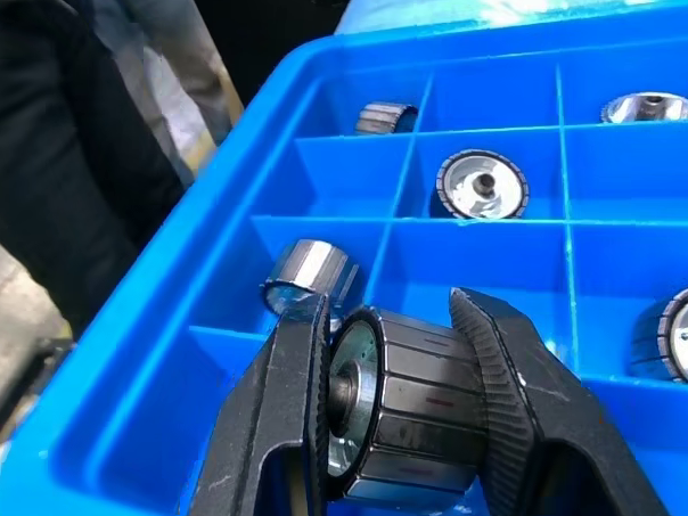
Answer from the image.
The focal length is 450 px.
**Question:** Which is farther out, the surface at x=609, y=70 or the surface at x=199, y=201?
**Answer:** surface at x=609, y=70

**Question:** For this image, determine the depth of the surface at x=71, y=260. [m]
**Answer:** 0.612

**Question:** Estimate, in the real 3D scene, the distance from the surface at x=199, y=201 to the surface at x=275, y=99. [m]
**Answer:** 0.065

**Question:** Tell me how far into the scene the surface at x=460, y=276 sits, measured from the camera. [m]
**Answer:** 0.155

